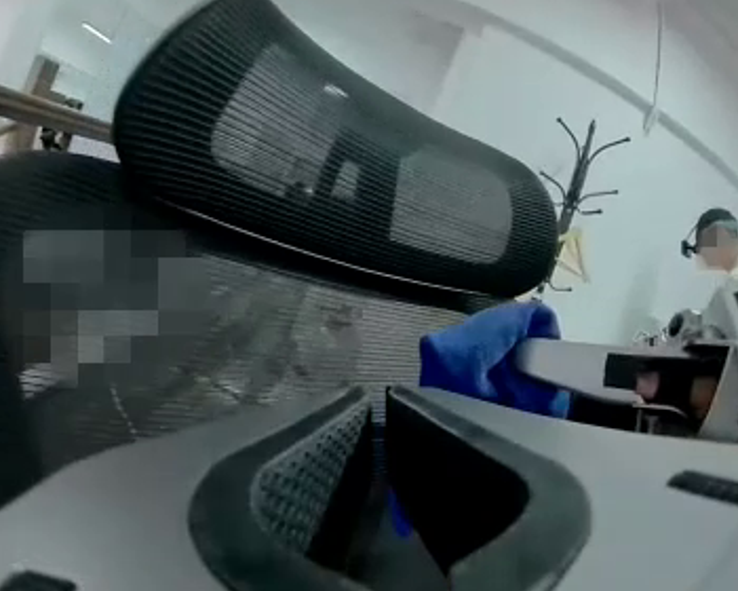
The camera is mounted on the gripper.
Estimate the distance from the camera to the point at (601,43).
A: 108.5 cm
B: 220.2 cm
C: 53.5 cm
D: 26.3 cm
A: 108.5 cm

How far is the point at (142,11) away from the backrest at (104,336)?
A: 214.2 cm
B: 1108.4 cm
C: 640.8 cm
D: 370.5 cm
D: 370.5 cm

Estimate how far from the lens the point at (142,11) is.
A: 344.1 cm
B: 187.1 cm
B: 187.1 cm

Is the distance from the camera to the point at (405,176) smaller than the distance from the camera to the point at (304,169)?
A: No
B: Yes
A: No

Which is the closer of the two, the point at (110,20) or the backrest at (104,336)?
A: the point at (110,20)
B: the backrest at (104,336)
B: the backrest at (104,336)

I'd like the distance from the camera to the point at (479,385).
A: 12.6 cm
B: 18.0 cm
B: 18.0 cm

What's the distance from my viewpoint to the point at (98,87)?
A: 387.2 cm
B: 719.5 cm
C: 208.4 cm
C: 208.4 cm

